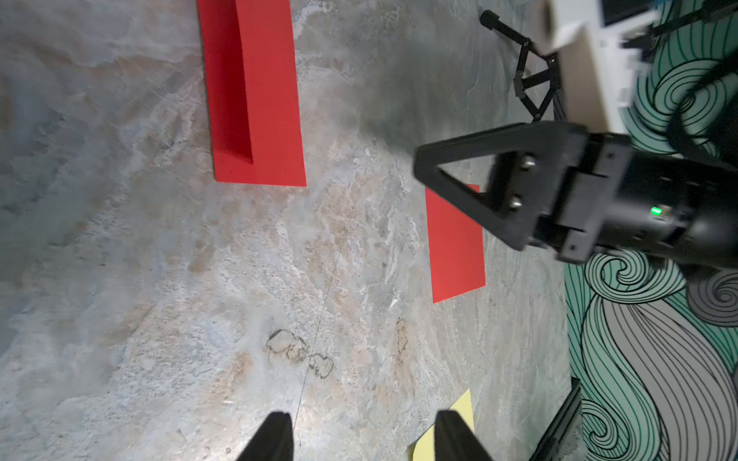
Looking at this photo, would you say the spot at pixel 256,363 is nearer to the camera than the spot at pixel 562,272? Return JSON.

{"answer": true}

Tell me the distance from the camera to the spot at pixel 349,162. (Unit: m) A rough figure will do. Return JSON.

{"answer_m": 0.25}

Tell me the distance from the viewpoint to the spot at pixel 704,330. (Unit: m) A rough figure will do. Return JSON.

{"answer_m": 0.56}

Is the distance from the camera to the spot at pixel 319,99 greater than the distance to the spot at pixel 58,435? Return JSON.

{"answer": true}

Along the viewing direction, how far away is the spot at pixel 520,278? (Unit: m) A rough figure will do. Return JSON.

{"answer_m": 0.48}

I want to know how far the spot at pixel 562,272 is from the spot at pixel 58,435. (Unit: m) A rough figure will do. Return JSON.

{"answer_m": 0.74}

